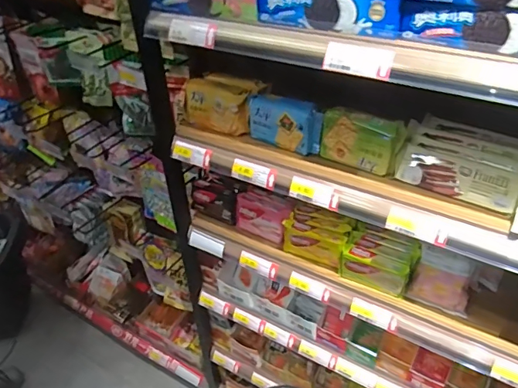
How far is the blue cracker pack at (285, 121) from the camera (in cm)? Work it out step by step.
Opposite edges: (249, 124), (322, 124)
Physical span ≈ 13.5 cm
Span in the image = 322 − 249 = 73 px
Focal length ≈ 450 px
Distance from the camera = focal length × physical span ÷ span in the image = 450 × 13.5 ÷ 73 = 83.2 cm
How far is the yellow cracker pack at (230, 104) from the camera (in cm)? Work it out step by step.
Opposite edges: (184, 87), (267, 87)
Physical span ≈ 16.9 cm
Span in the image = 267 − 184 = 83 px
Distance from the camera = focal length × physical span ÷ span in the image = 450 × 16.9 ÷ 83 = 91.6 cm
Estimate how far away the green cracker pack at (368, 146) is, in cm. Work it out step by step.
Opposite edges: (322, 124), (403, 142)
Physical span ≈ 14.3 cm
Span in the image = √((403 − 322)² + (142 − 124)²) = 83 px
Distance from the camera = focal length × physical span ÷ span in the image = 450 × 14.3 ÷ 83 = 77.5 cm
